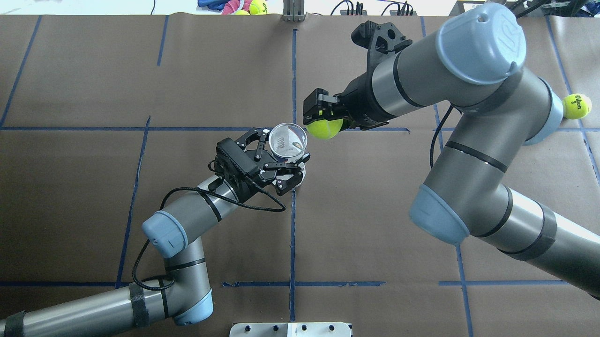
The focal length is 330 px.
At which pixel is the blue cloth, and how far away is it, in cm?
(219, 5), 117.1 cm
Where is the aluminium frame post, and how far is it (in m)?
(293, 10), 0.992 m
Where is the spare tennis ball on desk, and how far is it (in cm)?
(257, 7), 111.4 cm
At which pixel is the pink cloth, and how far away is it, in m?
(231, 7), 1.163 m
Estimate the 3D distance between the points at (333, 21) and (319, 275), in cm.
76.3
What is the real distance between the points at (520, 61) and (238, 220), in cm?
65.8
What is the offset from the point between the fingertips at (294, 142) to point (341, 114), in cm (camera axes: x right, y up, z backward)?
7.6, 2.7, 18.1
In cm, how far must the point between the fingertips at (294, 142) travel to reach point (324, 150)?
20.9
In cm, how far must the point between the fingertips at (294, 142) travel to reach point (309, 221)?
22.6
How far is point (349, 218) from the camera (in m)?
0.814
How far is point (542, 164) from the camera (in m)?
0.862
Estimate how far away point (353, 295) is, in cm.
74.8
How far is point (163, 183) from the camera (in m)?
0.837
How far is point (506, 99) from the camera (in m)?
0.350
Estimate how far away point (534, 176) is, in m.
0.854
